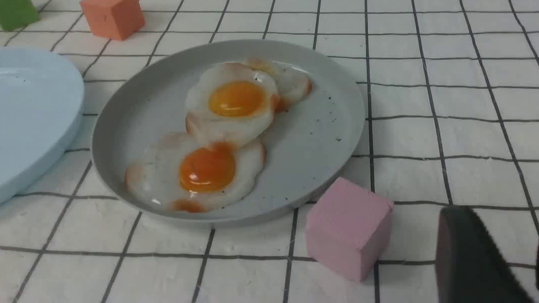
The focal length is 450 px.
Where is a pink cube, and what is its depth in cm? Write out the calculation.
Position in the image: (349, 215)
Opposite edges: (327, 266), (368, 191)
Apparent size = sqrt((368 - 327)^2 + (266 - 191)^2) = 85 px
Actual size ≈ 4.7 cm
Depth = focal length * actual size / apparent size = 450 * 4.7 / 85 = 24.9 cm
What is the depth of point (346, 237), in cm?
22.6
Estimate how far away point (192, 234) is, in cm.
27.1
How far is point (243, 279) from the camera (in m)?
0.248
